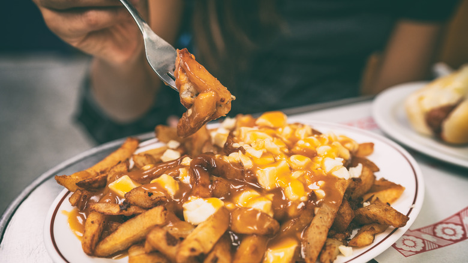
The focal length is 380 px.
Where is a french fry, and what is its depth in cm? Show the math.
Pixel: (131, 232)
Opposite edges: (95, 254), (166, 209)
Apparent span = √((166 - 95)² + (254 - 209)²) = 84 px
Real span ≈ 5.5 cm
Depth = focal length · real span / apparent span = 380 · 5.5 / 84 = 24.9 cm
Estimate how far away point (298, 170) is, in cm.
27.4
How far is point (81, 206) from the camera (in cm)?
28.1
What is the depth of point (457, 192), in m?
0.335
